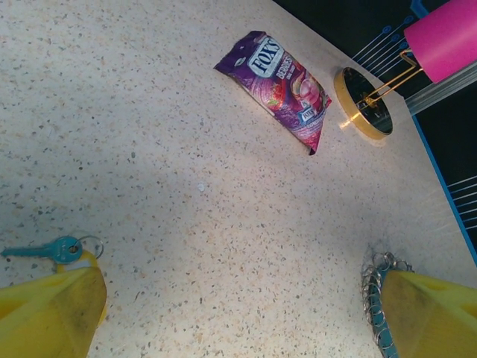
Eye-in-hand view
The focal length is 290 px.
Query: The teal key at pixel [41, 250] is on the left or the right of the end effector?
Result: left
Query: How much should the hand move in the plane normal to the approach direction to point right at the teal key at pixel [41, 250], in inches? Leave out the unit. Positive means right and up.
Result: (-4.7, -1.7)
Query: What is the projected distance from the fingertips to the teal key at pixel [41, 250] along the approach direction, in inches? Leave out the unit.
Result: 2.5
